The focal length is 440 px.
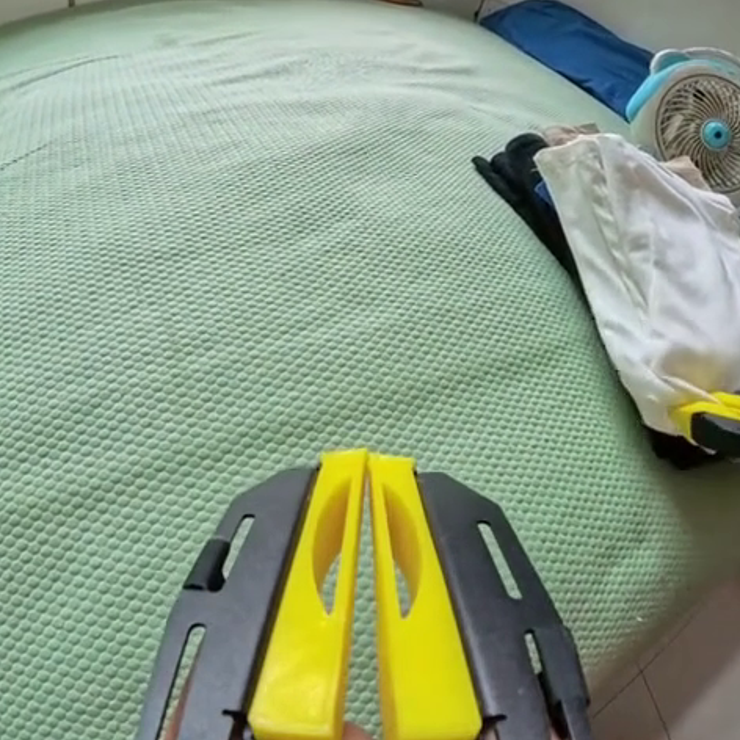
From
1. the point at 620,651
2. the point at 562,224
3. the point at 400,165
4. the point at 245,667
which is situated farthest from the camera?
the point at 400,165

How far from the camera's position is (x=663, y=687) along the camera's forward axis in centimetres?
69.8

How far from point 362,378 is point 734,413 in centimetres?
25.2

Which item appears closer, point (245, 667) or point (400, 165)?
point (245, 667)

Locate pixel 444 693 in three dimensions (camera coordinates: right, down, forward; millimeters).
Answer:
(12, 51, 57)

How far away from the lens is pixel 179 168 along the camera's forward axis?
0.38 m

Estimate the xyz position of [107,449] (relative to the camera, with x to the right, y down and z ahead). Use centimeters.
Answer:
(-15.0, 3.8, 22.3)

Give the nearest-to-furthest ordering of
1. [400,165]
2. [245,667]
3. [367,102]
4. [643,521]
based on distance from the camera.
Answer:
[245,667] → [643,521] → [400,165] → [367,102]

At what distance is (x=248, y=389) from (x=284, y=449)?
45 mm

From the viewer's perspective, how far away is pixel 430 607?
7.3 cm

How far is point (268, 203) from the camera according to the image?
1.220 ft

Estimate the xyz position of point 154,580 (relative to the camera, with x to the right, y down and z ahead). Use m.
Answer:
(-0.113, 0.102, 0.191)

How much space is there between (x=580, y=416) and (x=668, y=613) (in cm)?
17.8

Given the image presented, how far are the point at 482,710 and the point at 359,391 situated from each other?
232mm

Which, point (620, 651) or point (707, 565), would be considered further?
point (707, 565)

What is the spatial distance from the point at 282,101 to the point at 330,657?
60.2 cm

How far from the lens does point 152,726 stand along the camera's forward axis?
4.9 cm

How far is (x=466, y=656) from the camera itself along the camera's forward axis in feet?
0.21

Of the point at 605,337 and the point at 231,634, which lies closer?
the point at 231,634

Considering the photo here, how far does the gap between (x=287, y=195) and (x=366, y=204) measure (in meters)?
0.07

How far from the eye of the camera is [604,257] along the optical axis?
13.84 inches

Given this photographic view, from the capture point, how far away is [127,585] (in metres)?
0.19

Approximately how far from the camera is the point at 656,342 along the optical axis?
0.966ft
